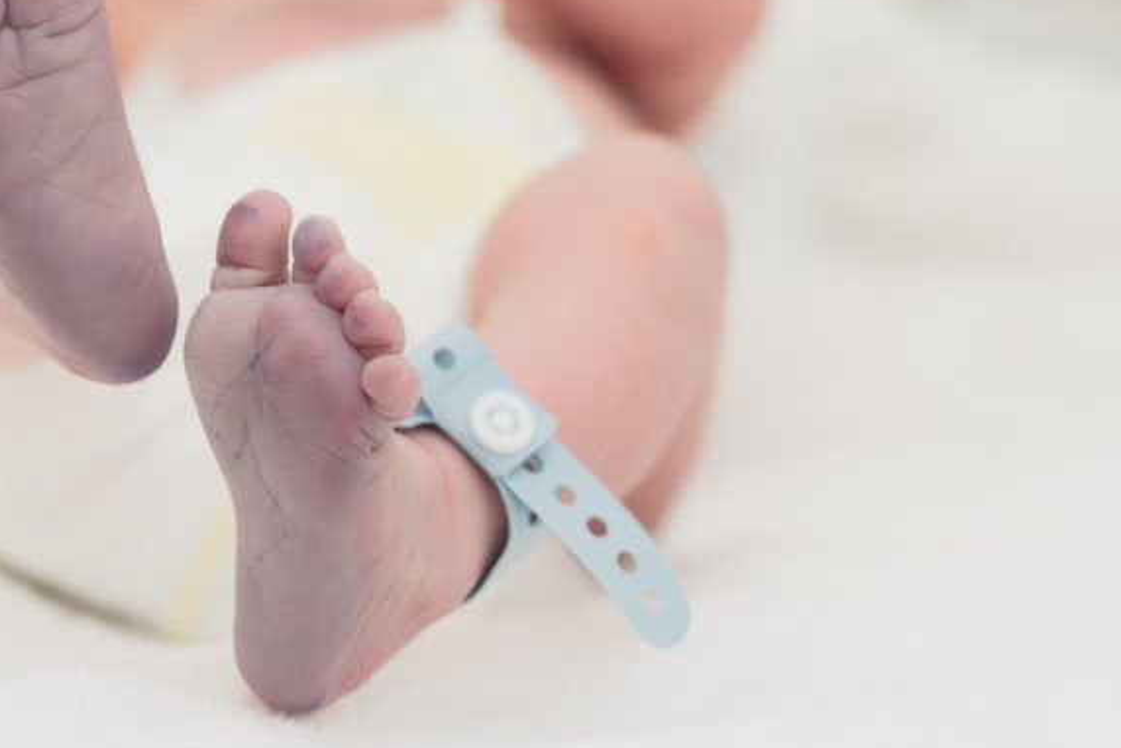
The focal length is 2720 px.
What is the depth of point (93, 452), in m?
0.458
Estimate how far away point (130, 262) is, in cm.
39.4
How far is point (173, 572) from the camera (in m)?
0.450
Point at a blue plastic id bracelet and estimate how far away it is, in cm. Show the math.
Position in the image: (546, 481)
Edge pixels: (421, 344), (682, 635)
Size in pixels = √((682 − 421)² + (635 − 344)²) = 391 px
Real size ≈ 5.8 cm
Distance = focal length × real size ÷ size in pixels = 2720 × 5.8 ÷ 391 = 40.3 cm
